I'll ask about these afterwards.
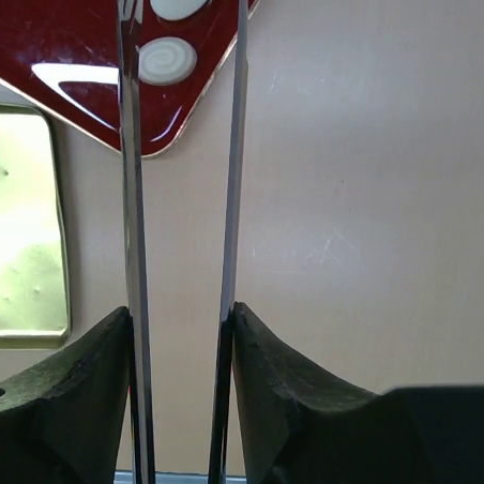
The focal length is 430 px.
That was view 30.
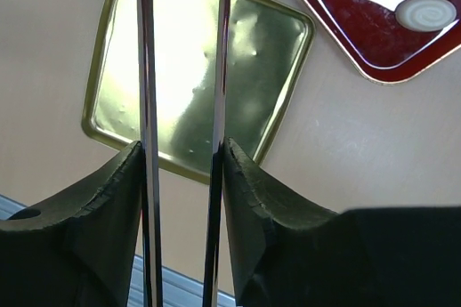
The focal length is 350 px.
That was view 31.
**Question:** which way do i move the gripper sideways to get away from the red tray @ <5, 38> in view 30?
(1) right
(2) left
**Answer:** (1)

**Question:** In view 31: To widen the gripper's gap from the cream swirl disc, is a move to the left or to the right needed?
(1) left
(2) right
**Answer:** (1)

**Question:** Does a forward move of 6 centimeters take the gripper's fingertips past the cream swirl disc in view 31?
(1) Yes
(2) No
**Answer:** (2)

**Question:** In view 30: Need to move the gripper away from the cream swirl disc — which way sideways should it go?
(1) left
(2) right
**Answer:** (2)

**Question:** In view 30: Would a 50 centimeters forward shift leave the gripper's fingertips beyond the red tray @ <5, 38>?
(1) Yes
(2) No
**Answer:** (1)

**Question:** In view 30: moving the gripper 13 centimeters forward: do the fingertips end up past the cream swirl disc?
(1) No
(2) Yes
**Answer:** (1)

